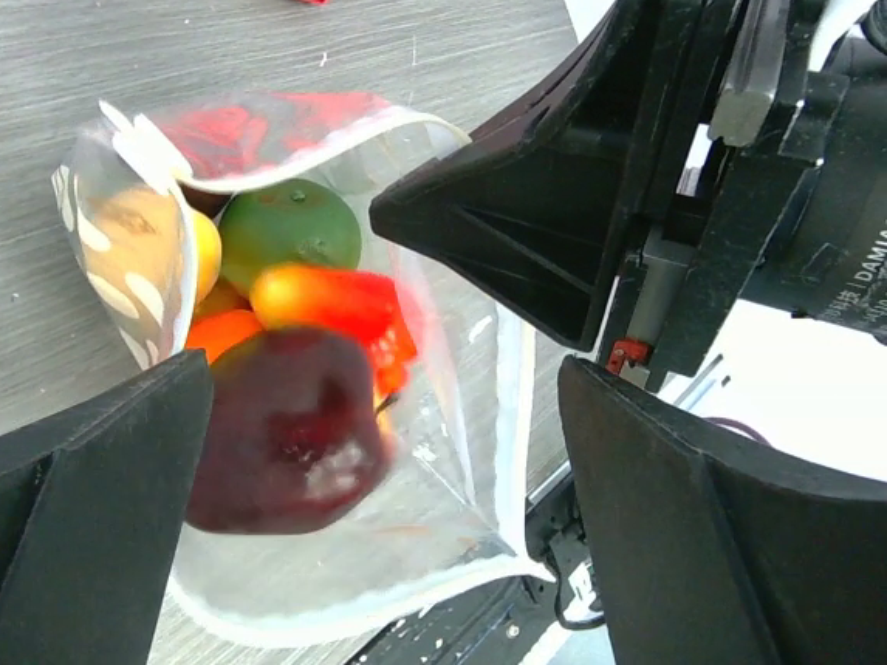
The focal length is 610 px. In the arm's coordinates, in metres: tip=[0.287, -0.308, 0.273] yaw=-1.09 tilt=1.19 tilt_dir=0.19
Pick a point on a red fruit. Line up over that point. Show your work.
Red fruit: at (293, 449)
Where the gripper would land: (250, 382)
Offset right in the picture ≈ 0.011 m
Offset up in the picture ≈ -0.023 m
Picture right, in the arm's axes = (cos(yaw), sin(yaw)) = (cos(-1.09), sin(-1.09)) = (0.462, -0.887)
Picture up, in the arm's axes = (-sin(yaw), cos(yaw)) = (0.887, 0.462)
Move = offset right × picture right + offset up × picture up = 0.011 × (0.462, -0.887) + (-0.023) × (0.887, 0.462) = (-0.015, -0.020) m
Goal = tip + move = (0.287, -0.308) + (-0.015, -0.020) = (0.272, -0.328) m
Length of the move = √((-0.015)² + (-0.020)²) = 0.025 m
Lined up before the move (within 0.02 m)? 0.025 ≥ 0.02, so no
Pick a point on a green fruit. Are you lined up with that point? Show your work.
Green fruit: at (293, 220)
Where the gripper would land: (250, 382)
Offset right in the picture ≈ 0.043 m
Offset up in the picture ≈ 0.086 m
Picture right, in the arm's axes = (cos(yaw), sin(yaw)) = (cos(-1.09), sin(-1.09)) = (0.462, -0.887)
Picture up, in the arm's axes = (-sin(yaw), cos(yaw)) = (0.887, 0.462)
Move = offset right × picture right + offset up × picture up = 0.043 × (0.462, -0.887) + 0.086 × (0.887, 0.462) = (0.096, 0.002) m
Goal = tip + move = (0.287, -0.308) + (0.096, 0.002) = (0.383, -0.306) m
Length of the move = √(0.096² + 0.002²) = 0.096 m
Lined up (within 0.02 m)? 0.096 ≥ 0.02, so no
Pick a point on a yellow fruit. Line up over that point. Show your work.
Yellow fruit: at (208, 235)
Where the gripper would land: (250, 382)
Offset right in the picture ≈ 0.000 m
Offset up in the picture ≈ 0.069 m
Picture right, in the arm's axes = (cos(yaw), sin(yaw)) = (cos(-1.09), sin(-1.09)) = (0.462, -0.887)
Picture up, in the arm's axes = (-sin(yaw), cos(yaw)) = (0.887, 0.462)
Move = offset right × picture right + offset up × picture up = 0.000 × (0.462, -0.887) + 0.069 × (0.887, 0.462) = (0.061, 0.032) m
Goal = tip + move = (0.287, -0.308) + (0.061, 0.032) = (0.348, -0.276) m
Length of the move = √(0.061² + 0.032²) = 0.069 m
Lined up before the move (within 0.02 m)? 0.069 ≥ 0.02, so no
